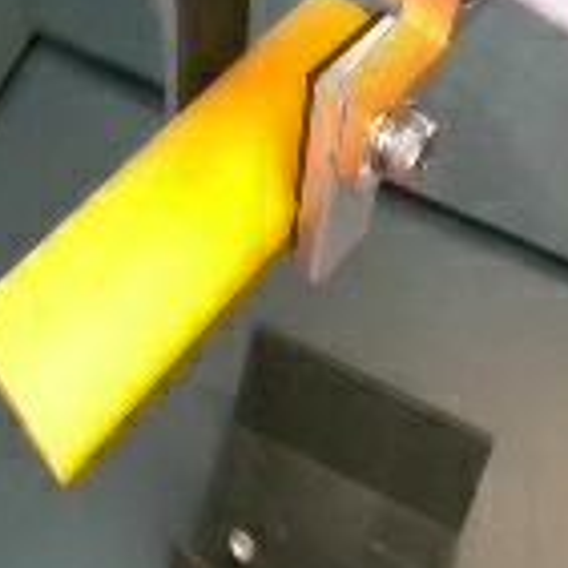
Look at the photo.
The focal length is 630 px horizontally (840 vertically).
Query: Could you estimate how far the surface at (449, 324) is from the camera? Reply in plain English.
Result: In camera coordinates, the surface at (449, 324) has a depth of 37.2 cm.
Query: what depth is the surface at (368, 284) at
Reply in plain English.
Result: The range from the camera to the surface at (368, 284) is 37.7 cm.
Query: Tell me if the surface at (316, 376) is beyond 14 cm from the camera. Write 1 for yes and 0 for no.
Result: 1
Query: Work out how far the surface at (46, 271) is from the camera's viewpoint. Reply in plain English.
Result: The surface at (46, 271) appears at a camera distance of 12.2 cm.
